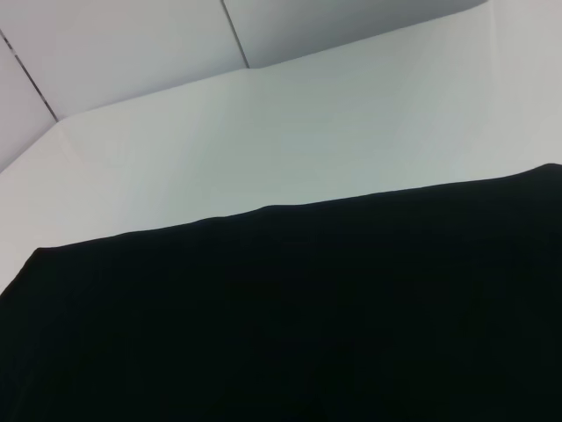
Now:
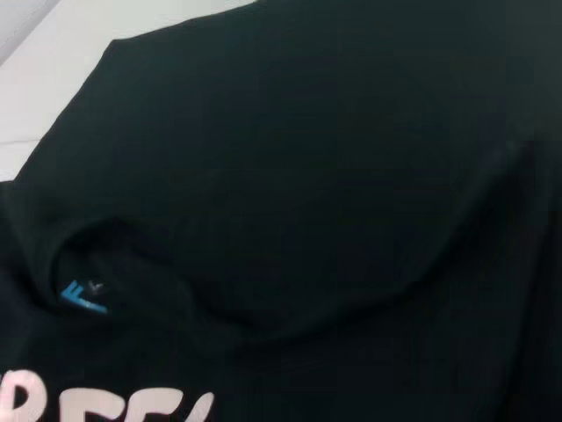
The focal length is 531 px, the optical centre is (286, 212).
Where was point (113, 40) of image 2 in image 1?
[38, 248]
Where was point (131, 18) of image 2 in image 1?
[58, 223]
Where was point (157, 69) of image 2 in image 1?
[86, 287]
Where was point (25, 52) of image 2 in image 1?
out of view
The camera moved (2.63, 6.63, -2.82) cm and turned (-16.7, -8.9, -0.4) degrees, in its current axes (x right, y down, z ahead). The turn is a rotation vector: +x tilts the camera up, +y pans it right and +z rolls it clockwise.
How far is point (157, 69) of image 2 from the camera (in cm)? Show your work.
Match in image 1: (86, 287)
Lens distortion: small
Without the rotation = (86, 287) rotated by (16.7, 8.9, 0.4) degrees = (176, 130)
Disparity in y = 130 - 69 = 61 px
Pixels from centre = 130 - 212 = -82 px
Depth = (focal length * move down - pixels from centre * move ahead) / disparity = (531 * 6.63 - (-82) * (-2.82)) / 61 = (3520.53 - 231.24) / 61 = 3289.29 / 61 = 53.9 cm
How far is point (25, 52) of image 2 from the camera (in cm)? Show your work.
Match in image 1: out of view, so can't triangulate
Depth by eye ~ 79.4 cm
